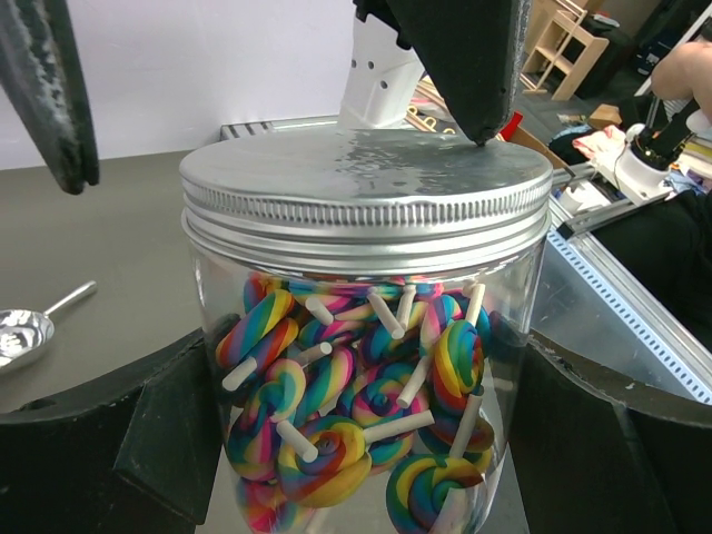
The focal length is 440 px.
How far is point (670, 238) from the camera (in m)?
0.897
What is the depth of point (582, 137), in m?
2.733
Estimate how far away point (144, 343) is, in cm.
47.1
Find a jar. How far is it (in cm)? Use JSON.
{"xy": [367, 261], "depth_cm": 6.9}
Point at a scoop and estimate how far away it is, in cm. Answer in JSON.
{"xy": [26, 330], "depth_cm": 41.6}
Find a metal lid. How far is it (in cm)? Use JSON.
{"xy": [357, 203], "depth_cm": 6.5}
